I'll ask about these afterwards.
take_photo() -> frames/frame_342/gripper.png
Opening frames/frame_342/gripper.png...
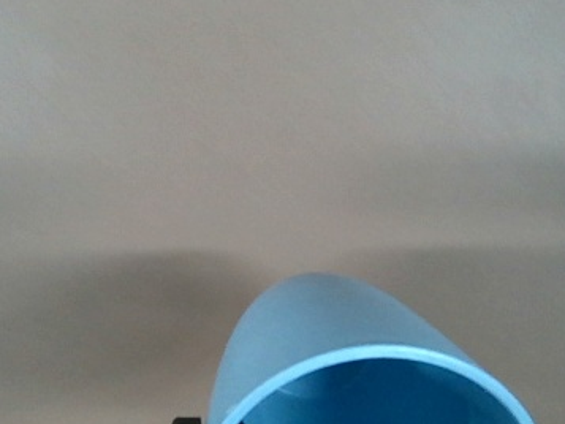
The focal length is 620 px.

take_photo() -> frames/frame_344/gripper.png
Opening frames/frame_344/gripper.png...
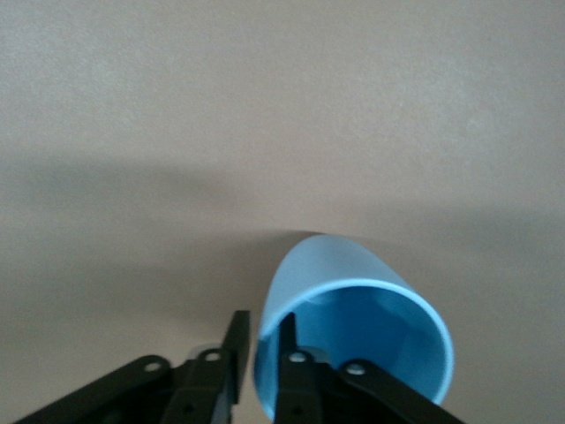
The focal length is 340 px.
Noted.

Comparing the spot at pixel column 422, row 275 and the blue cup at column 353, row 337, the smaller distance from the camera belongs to the blue cup at column 353, row 337.
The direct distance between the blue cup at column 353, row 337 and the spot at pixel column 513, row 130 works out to 15.5 cm.
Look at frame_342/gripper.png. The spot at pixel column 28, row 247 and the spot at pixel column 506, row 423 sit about 23.8 cm from each other.
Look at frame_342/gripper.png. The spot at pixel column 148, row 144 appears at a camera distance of 29.3 cm.
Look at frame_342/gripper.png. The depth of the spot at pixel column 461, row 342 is 31.9 cm.
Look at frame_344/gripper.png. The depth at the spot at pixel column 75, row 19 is 18.9 cm.
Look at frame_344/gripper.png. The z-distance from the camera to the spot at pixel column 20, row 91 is 19.8 cm.
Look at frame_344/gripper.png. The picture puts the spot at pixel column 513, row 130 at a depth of 20.3 cm.
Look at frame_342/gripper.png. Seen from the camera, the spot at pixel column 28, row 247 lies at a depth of 29.6 cm.
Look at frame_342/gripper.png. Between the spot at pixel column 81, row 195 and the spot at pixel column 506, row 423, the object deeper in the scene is the spot at pixel column 81, row 195.
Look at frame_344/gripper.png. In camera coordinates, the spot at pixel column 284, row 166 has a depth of 20.9 cm.
